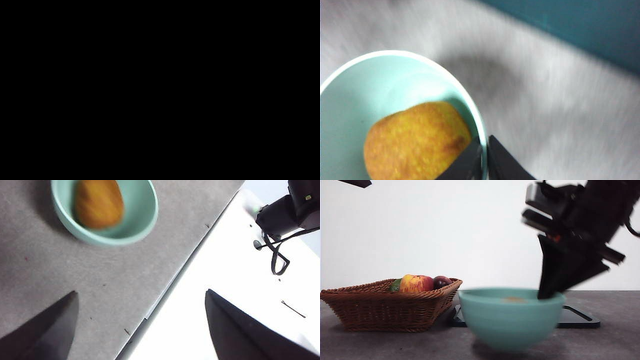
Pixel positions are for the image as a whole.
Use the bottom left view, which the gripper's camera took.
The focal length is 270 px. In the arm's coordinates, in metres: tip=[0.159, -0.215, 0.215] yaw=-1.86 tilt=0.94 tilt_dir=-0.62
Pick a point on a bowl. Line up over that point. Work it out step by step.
Bowl: pixel (141, 217)
Where the gripper would land: (69, 346)
Error right in the image ≈ 0.063 m
Error up in the image ≈ 0.148 m
Image right, in the arm's axes = (cos(yaw), sin(yaw)) = (cos(-1.86), sin(-1.86)) = (-0.285, -0.958)
Image up, in the arm's axes = (-sin(yaw), cos(yaw)) = (0.958, -0.285)
Move = error right * image right + error up * image up = 0.063 * (-0.285, -0.958) + 0.148 * (0.958, -0.285) = (0.124, -0.103) m
New position = tip + move = (0.159, -0.215) + (0.124, -0.103) = (0.283, -0.318) m
Distance to move = sqrt(0.124^2 + (-0.103)^2) = 0.161 m
Already lined up (within 0.02 m)? 0.161 >= 0.02, so no
